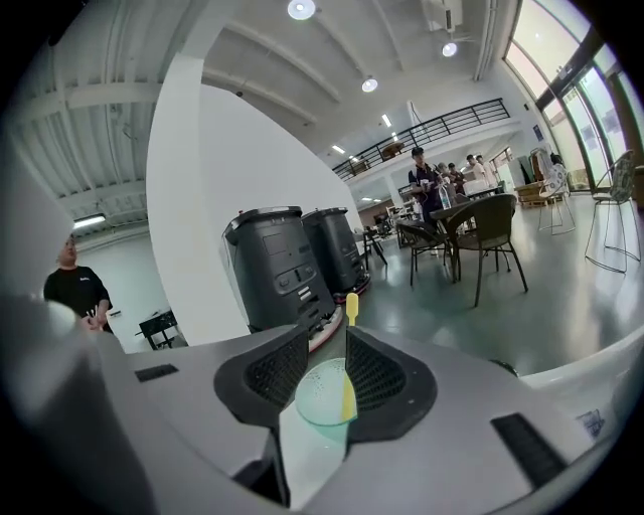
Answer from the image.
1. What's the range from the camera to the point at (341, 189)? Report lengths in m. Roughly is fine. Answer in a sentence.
The camera sees the point at (341, 189) at a depth of 3.62 m.
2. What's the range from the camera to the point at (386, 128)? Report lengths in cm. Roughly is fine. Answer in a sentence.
In this image, the depth of the point at (386, 128) is roughly 543 cm.
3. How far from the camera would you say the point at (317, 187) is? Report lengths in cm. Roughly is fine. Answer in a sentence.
The point at (317, 187) lies at roughly 272 cm from the camera.
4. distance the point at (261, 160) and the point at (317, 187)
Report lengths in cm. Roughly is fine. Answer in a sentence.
The estimated distance from the point at (317, 187) to the point at (261, 160) is 120 cm.
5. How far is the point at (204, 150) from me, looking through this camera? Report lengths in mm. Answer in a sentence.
Looking through the camera, the point at (204, 150) is about 1168 mm away.
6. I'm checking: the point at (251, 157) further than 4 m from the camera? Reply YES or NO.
NO
